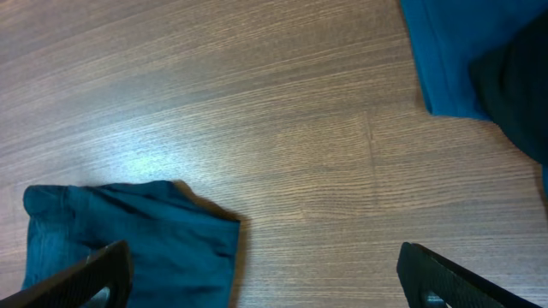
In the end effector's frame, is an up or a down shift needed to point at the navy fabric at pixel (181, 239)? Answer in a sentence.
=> For pointing at the navy fabric at pixel (181, 239), the required vertical shift in the gripper frame is down.
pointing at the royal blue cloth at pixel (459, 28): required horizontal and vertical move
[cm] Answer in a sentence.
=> Correction is 17.4 centimetres to the right and 7.1 centimetres up.
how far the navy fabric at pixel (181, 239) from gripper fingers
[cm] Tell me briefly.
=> Looks like 25.1 centimetres.
